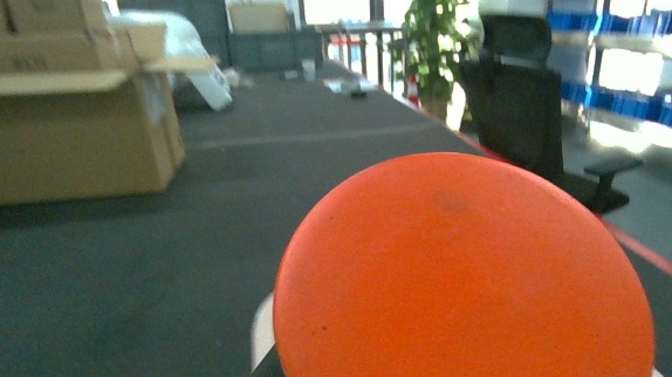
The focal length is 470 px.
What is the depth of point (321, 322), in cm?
6.2
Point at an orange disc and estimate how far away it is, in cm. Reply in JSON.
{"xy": [464, 322], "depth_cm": 6.1}
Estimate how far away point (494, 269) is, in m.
0.06
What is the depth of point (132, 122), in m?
0.91
